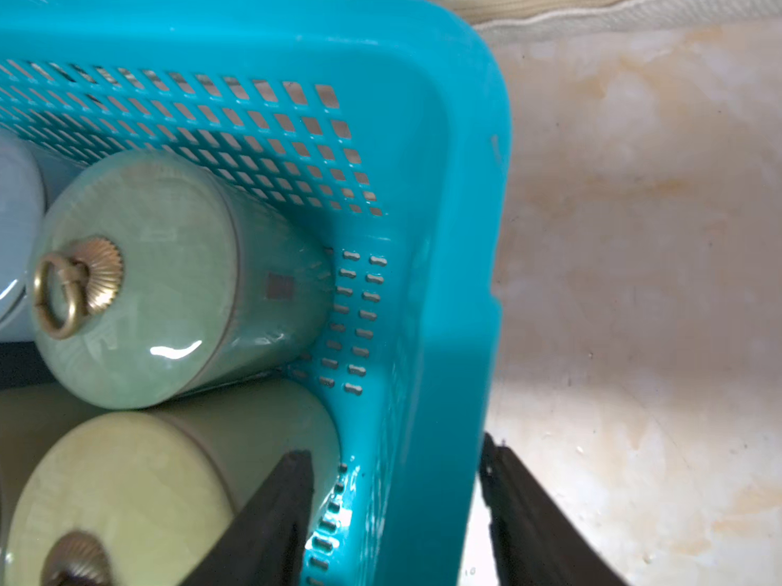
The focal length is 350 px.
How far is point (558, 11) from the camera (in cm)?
17.6
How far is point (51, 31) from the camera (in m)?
0.106
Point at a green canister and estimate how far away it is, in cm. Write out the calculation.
Pixel: (181, 291)
Opposite edges: (137, 151), (207, 383)
Apparent size = √((207 − 137)² + (383 − 151)²) = 242 px
Physical size ≈ 7.5 cm
Distance from the camera = focal length × physical size / apparent size = 350 × 7.5 / 242 = 10.8 cm
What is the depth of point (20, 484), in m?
0.124
